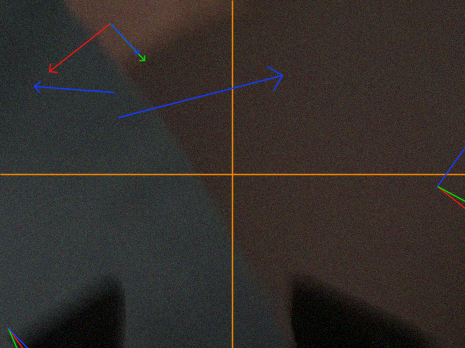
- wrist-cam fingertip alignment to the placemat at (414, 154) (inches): 3.1 to the right, 1.0 up
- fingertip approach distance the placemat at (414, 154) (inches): 2.6
